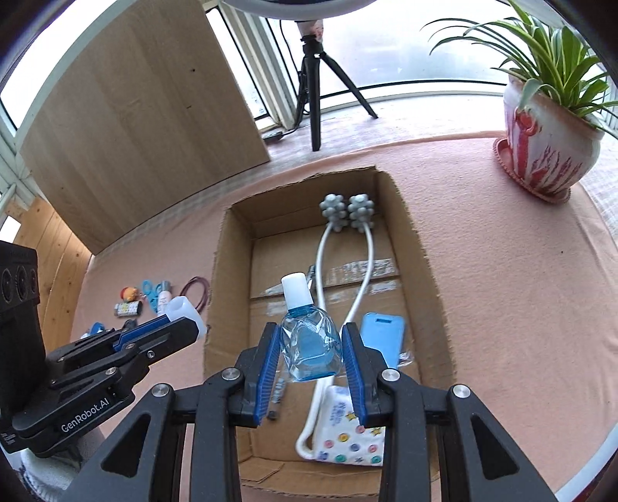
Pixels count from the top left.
**Question:** What is the distance between the camera and the point at [471, 426]?
[A] 8.1 centimeters
[B] 14.1 centimeters
[C] 4.7 centimeters
[D] 24.5 centimeters
**Answer:** C

**Question:** how far between the point at [274, 297] and the point at [185, 186]
[A] 61.0 centimeters
[B] 30.0 centimeters
[C] 123.7 centimeters
[D] 251.0 centimeters
**Answer:** B

**Question:** Can you tell how far the point at [185, 186] is from the camera?
[A] 18.9 centimeters
[B] 9.4 centimeters
[C] 38.0 centimeters
[D] 76.5 centimeters
**Answer:** C

**Question:** I'm trying to figure out if the point at [130, 345] or the point at [313, 295] is closer to the camera. Which?
[A] the point at [130, 345]
[B] the point at [313, 295]
**Answer:** A

**Question:** Which is closest to the camera between the point at [215, 221] and the point at [242, 238]?
[A] the point at [215, 221]
[B] the point at [242, 238]
**Answer:** B

**Question:** From this vantage point, how far off is the point at [274, 297]?
[A] 23.8 centimeters
[B] 36.1 centimeters
[C] 54.6 centimeters
[D] 82.6 centimeters
**Answer:** A

